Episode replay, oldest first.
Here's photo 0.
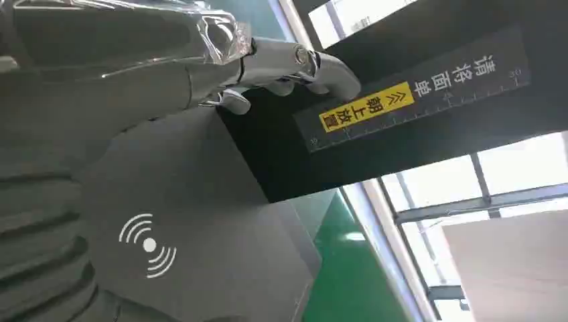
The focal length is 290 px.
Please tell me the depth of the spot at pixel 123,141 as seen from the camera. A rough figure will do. Approx. 260 mm.
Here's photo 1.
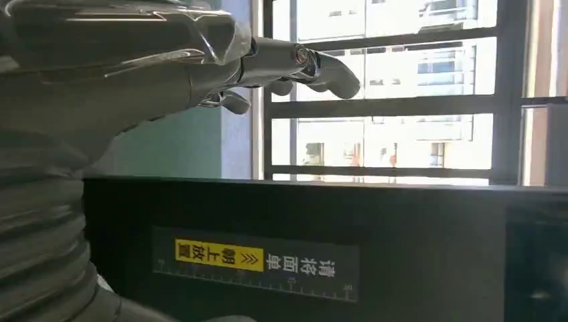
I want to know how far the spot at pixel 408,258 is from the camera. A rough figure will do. Approx. 215 mm.
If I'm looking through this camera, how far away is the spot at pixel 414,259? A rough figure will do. Approx. 214 mm.
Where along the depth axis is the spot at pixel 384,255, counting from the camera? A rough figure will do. Approx. 221 mm.
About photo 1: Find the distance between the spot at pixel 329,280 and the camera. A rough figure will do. Approx. 236 mm.
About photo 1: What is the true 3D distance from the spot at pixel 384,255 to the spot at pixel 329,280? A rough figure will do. Approx. 49 mm.
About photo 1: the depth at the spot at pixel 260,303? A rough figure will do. Approx. 261 mm.
